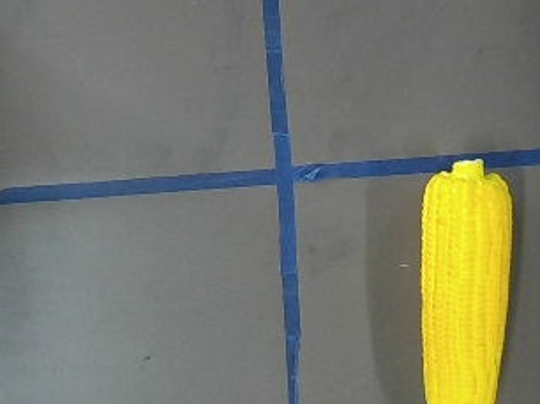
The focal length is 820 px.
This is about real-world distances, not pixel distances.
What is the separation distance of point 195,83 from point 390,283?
0.173 meters

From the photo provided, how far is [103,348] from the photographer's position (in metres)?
0.513

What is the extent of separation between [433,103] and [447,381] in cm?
16.6

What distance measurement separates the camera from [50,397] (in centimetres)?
51.5

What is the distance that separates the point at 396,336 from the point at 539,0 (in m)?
0.222

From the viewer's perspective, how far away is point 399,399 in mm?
525

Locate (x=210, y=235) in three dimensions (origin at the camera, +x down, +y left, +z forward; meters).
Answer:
(0.021, 0.037, 0.508)

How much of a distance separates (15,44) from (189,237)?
159mm

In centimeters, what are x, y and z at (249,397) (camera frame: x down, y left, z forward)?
(12.3, 1.3, 52.1)

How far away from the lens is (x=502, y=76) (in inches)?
19.86

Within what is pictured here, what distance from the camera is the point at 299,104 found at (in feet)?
1.642

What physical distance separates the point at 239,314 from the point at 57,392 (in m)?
0.125

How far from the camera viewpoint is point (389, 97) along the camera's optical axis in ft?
1.649

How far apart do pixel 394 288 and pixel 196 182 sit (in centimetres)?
13.9

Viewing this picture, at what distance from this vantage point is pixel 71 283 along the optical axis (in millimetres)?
507

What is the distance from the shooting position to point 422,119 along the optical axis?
1.657ft

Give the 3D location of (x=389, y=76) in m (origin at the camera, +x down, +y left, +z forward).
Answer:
(-0.076, -0.072, 0.501)

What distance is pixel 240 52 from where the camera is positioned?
0.495m

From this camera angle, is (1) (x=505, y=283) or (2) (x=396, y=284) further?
(2) (x=396, y=284)
